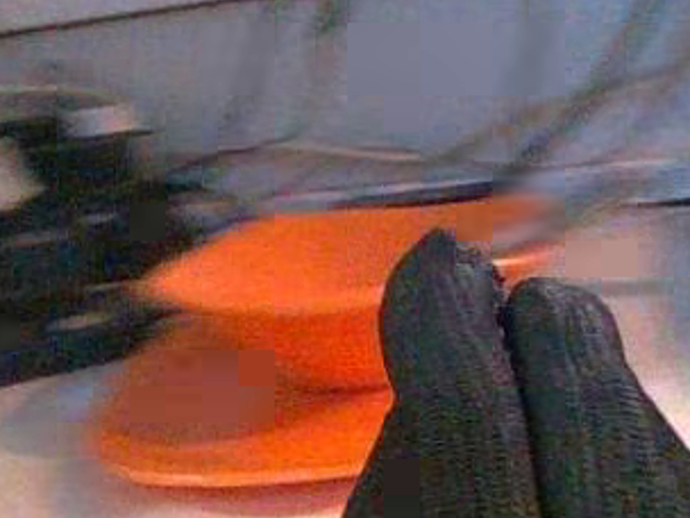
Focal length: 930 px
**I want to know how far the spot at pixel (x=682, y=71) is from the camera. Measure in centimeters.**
63.8 centimeters, roughly.

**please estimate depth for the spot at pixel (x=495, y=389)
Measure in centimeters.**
Maybe 7.3 centimeters.

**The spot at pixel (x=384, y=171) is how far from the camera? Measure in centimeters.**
It's 71.1 centimeters away.

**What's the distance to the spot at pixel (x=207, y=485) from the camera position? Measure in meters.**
About 0.306 meters from the camera.

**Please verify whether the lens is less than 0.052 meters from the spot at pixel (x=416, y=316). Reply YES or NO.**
NO

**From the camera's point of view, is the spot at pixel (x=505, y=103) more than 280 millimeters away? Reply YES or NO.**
YES

